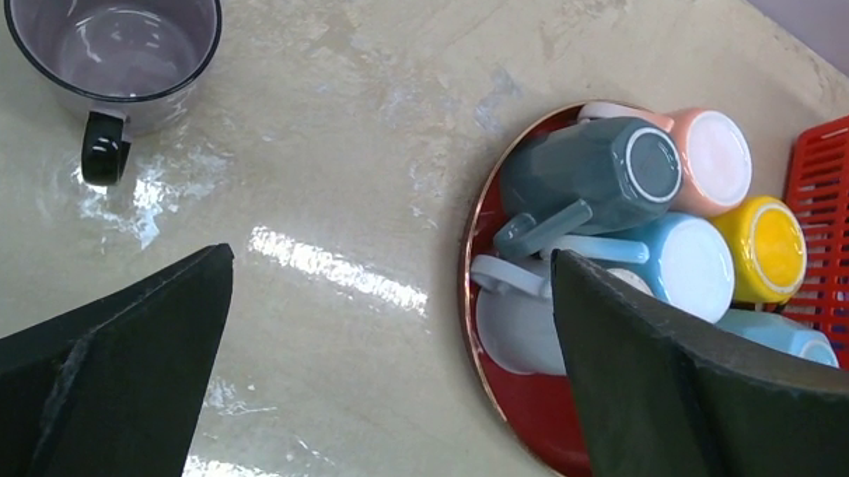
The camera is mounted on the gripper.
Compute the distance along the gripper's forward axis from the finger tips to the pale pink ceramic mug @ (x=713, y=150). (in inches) Around 7.5in to go.
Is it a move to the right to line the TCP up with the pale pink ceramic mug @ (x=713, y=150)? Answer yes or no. yes
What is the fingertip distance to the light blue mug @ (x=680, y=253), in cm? About 28.5cm from the light blue mug @ (x=680, y=253).
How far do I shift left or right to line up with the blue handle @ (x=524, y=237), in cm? That's 7.9cm to the right.
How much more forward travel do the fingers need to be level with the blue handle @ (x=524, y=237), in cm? 12.6cm from the fingertips.
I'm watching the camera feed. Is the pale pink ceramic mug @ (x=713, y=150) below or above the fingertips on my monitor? In the image, the pale pink ceramic mug @ (x=713, y=150) is above the fingertips.
